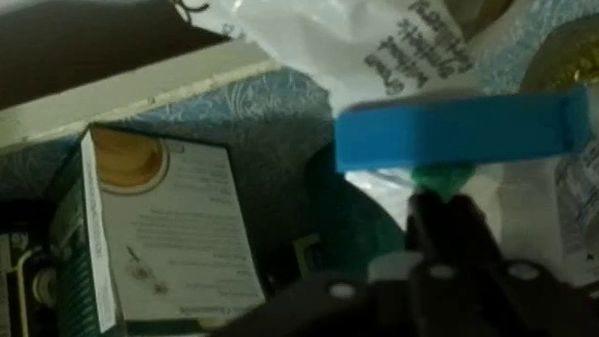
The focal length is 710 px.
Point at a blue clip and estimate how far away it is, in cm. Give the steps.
Position in the image: (459, 132)
Endpoints: (336, 145), (588, 119)
Span in the image = sqrt((588 - 336)^2 + (145 - 119)^2) = 253 px
Physical span ≈ 5.4 cm
Depth = focal length * physical span / span in the image = 710 * 5.4 / 253 = 15.2 cm
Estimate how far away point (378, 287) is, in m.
0.130
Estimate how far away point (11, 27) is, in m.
0.412
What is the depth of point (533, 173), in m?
0.160
